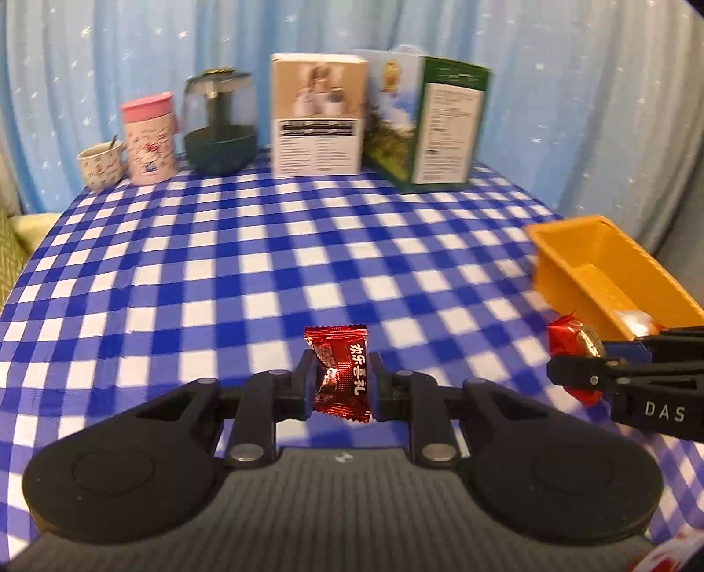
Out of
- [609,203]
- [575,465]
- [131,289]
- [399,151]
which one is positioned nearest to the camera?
[575,465]

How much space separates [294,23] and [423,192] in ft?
1.700

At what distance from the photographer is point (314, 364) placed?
0.409 feet

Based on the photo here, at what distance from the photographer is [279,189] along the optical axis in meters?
0.439

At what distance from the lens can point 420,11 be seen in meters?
0.516

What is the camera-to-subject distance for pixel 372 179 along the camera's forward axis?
1.588 ft

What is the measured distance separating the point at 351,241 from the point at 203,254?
158mm

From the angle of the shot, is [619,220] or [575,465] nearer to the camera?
[575,465]

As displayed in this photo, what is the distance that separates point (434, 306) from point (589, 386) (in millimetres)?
171

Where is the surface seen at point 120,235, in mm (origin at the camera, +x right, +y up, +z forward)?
(-273, 53, 334)

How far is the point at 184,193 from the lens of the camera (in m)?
0.420

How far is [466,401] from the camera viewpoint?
0.285 ft

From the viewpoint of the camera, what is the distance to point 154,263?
298mm

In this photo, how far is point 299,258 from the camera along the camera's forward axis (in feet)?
1.065

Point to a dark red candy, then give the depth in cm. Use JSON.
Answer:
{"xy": [339, 373], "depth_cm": 14.7}

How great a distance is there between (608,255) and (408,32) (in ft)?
1.937

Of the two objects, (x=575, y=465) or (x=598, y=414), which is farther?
(x=598, y=414)

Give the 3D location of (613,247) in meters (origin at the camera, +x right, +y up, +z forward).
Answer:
(0.375, 0.043, 0.340)
